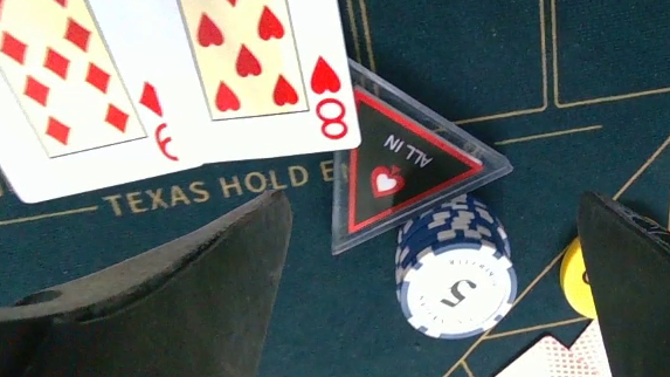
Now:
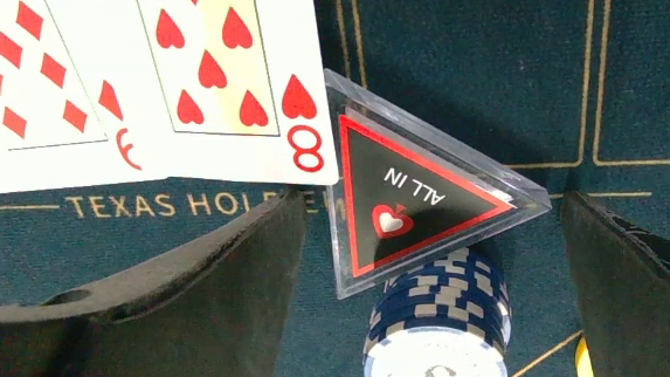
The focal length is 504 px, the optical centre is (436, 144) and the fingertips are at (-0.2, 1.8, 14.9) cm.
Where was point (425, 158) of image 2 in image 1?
[417, 127]
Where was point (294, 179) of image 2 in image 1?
[319, 148]
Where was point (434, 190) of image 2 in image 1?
[424, 153]
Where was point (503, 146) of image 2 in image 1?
[486, 101]
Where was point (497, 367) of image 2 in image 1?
[507, 273]
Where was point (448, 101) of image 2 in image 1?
[440, 68]
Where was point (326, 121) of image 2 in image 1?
[349, 92]
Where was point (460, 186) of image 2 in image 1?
[443, 150]
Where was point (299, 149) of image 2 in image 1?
[326, 119]
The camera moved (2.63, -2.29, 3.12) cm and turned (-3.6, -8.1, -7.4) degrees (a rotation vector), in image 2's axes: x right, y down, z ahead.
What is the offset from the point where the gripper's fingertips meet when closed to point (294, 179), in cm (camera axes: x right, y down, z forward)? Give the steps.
Match in image 1: (319, 148)
Lens distortion: small
Without the rotation = (319, 148) rotated by (3.6, 8.1, 7.4) degrees = (394, 106)
Disparity in x = 394 - 294 = 100 px
Pixels from centre = 394 - 436 = -42 px
Depth = (focal length · move right - pixels from centre · move ahead) / disparity = (504 · 2.63 - (-42) · 3.12) / 100 = (1325.52 - (-131.04)) / 100 = 1456.56 / 100 = 14.6 cm
Right of the camera = (x - centre x) · depth / focal length = (294 - 436) · 14.6 / 504 = -4.1 cm
Down from the camera = (y - centre y) · depth / focal length = (179 - 144) · 14.6 / 504 = 1.0 cm
Offset = (right, down, depth) - fingertips = (-4.1, 1.0, 14.6) - (-0.2, 1.8, 14.9) = (-3.9, -0.8, -0.3) cm
Would closing now pinch that exact spot? maybe
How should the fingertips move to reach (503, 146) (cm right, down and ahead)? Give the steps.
Match in image 1: (486, 101)
Lens distortion: small
Without the rotation = (486, 101) rotated by (3.6, 8.1, 7.4) degrees = (567, 79)
Disparity in y = 79 - 146 = -67 px
Pixels from centre = 79 - 144 = -65 px
Depth = (focal length · move down - pixels from centre · move ahead) / disparity = (504 · (-2.29) - (-65) · 3.12) / (-67) = (-1154.16 - (-202.8)) / (-67) = -951.36 / (-67) = 14.2 cm
Right of the camera = (x - centre x) · depth / focal length = (503 - 436) · 14.2 / 504 = 1.9 cm
Down from the camera = (y - centre y) · depth / focal length = (146 - 144) · 14.2 / 504 = 0.1 cm
Offset = (right, down, depth) - fingertips = (1.9, 0.1, 14.2) - (-0.2, 1.8, 14.9) = (2.1, -1.7, -0.7) cm
Would closing now pinch that exact spot? maybe
